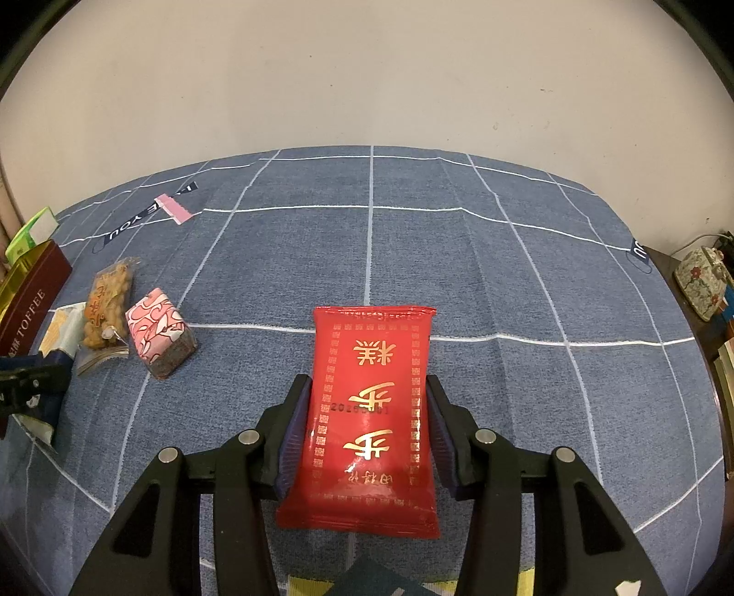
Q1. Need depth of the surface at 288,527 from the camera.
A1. Maybe 3.3 inches.

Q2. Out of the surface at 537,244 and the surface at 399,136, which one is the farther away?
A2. The more distant is the surface at 399,136.

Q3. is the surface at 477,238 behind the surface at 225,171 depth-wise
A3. no

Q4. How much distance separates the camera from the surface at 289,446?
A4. About 3.1 inches.

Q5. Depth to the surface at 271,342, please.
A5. Approximately 5.6 inches.

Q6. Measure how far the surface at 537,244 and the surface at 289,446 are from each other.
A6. About 9.0 inches, straight-line.

